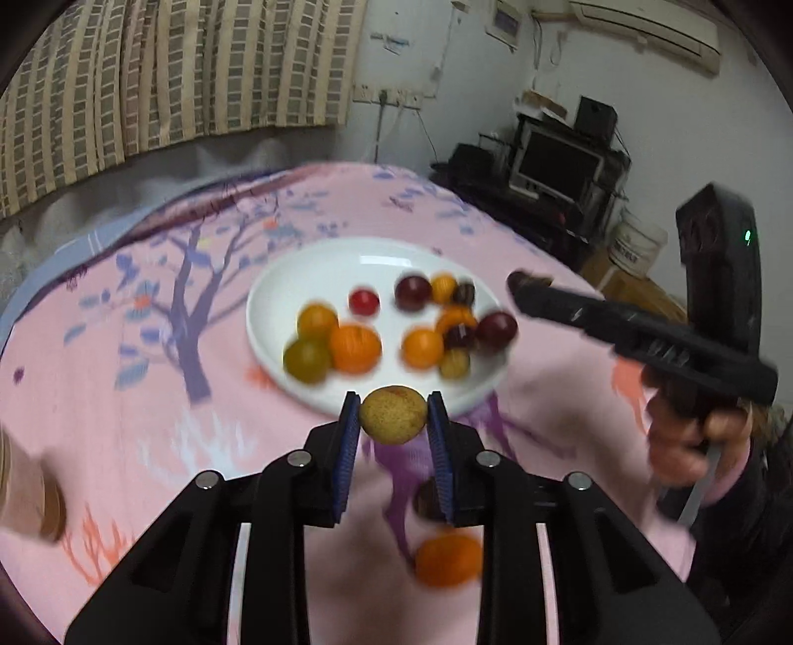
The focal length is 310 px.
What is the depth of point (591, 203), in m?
1.096
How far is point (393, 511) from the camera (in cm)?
18.0
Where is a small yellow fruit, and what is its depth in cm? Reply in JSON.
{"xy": [395, 411], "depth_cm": 12.1}
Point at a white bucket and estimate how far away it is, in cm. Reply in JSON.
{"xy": [637, 242], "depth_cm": 97.0}
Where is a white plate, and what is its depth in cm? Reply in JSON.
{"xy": [326, 269], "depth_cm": 34.8}
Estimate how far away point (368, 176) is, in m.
0.665
